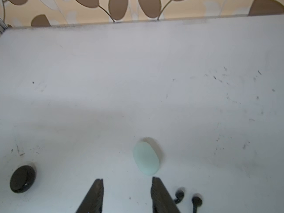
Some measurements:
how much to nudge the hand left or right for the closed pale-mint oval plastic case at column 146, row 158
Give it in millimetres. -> right 38 mm
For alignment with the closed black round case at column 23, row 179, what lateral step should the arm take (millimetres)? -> left 210 mm
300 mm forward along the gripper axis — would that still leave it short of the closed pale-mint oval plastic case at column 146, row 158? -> nope
